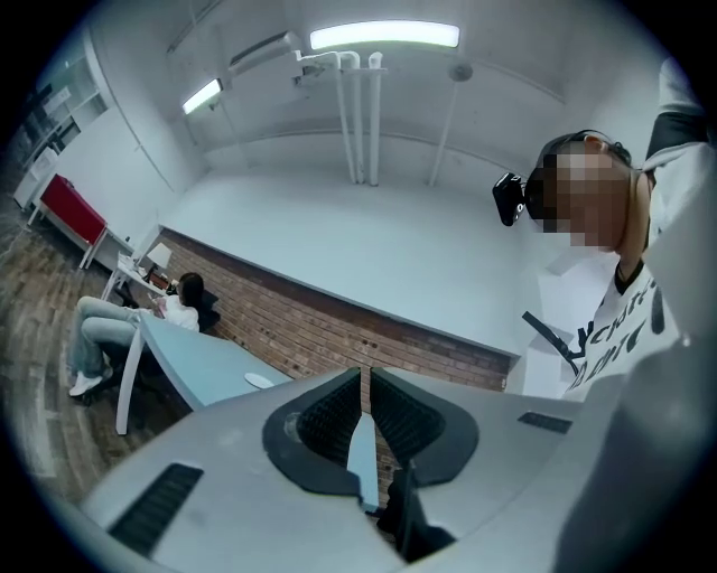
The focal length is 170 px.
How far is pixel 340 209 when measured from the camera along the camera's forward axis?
1596 mm

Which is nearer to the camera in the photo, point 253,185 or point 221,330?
point 221,330

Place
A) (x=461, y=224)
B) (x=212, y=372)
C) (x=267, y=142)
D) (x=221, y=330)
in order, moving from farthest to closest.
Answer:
1. (x=267, y=142)
2. (x=461, y=224)
3. (x=221, y=330)
4. (x=212, y=372)

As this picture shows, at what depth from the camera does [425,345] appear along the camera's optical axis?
1.143 meters

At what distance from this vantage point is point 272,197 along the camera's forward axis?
1.791 metres

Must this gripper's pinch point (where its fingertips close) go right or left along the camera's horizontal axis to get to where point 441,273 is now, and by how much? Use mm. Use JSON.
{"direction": "right", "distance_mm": 610}

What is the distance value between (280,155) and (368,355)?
2.929m

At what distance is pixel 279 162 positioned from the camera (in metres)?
2.173

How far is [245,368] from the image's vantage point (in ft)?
2.589

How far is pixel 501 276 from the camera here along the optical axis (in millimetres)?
1198

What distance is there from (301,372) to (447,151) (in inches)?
95.41

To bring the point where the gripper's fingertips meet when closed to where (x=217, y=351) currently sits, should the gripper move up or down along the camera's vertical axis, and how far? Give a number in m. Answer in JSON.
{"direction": "down", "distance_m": 0.325}

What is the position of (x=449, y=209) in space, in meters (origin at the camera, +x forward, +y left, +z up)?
(1.559, -0.912, 0.796)

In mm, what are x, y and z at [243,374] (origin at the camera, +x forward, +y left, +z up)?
(698, 596, -446)

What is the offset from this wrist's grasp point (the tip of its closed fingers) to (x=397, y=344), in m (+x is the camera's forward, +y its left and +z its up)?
(1.050, -0.244, -0.360)

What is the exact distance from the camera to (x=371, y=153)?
1.448m

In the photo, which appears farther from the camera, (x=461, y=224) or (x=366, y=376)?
(x=461, y=224)

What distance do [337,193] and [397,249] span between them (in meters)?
0.989

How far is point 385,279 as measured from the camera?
4.050 ft

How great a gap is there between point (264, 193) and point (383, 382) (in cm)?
251.8

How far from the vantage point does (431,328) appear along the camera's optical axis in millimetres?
1081

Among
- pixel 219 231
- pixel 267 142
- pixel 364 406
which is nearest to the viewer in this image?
pixel 364 406

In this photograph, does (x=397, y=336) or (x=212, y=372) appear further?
(x=397, y=336)

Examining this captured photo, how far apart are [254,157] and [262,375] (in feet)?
10.622

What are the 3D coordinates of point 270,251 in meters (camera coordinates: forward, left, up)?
(1.412, 0.826, 0.319)

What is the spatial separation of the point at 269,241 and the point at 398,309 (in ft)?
4.302

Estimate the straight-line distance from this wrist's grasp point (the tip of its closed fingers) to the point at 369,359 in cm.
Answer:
110.9
